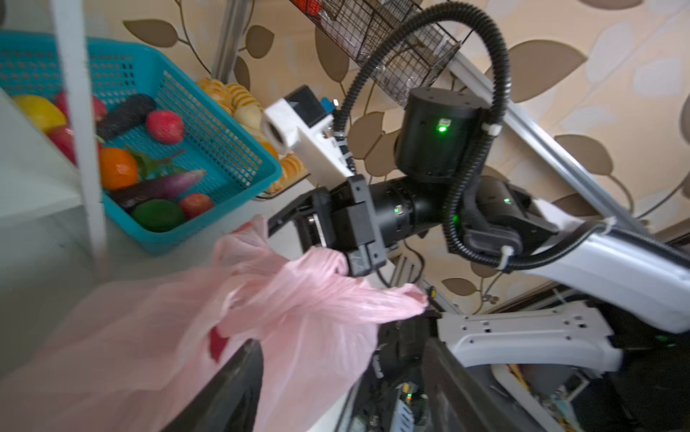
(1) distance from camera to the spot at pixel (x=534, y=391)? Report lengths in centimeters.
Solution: 61.3 cm
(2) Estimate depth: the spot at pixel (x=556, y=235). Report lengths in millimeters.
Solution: 210 mm
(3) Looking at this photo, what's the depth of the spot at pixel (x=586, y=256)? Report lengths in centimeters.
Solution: 21.8 cm
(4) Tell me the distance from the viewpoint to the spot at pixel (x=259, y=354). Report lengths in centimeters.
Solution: 9.2 cm
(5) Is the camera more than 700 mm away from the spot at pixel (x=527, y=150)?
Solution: no
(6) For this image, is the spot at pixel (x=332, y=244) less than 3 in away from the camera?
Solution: no
